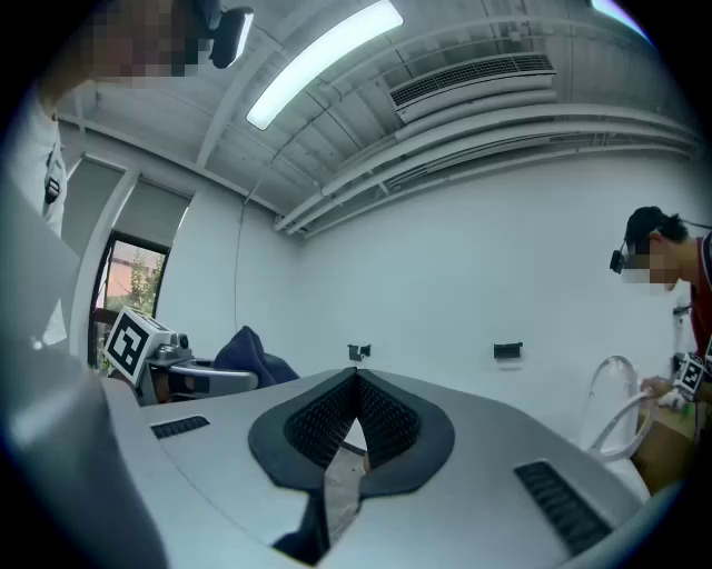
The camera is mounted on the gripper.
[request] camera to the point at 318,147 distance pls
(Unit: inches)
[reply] 53.7in
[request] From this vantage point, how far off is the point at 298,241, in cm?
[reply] 233.5cm
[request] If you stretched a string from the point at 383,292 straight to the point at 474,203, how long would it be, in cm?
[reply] 108.6cm
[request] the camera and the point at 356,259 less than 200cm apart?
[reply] yes
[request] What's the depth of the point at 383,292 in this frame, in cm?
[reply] 145.0cm
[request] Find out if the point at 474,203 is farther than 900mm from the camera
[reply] yes
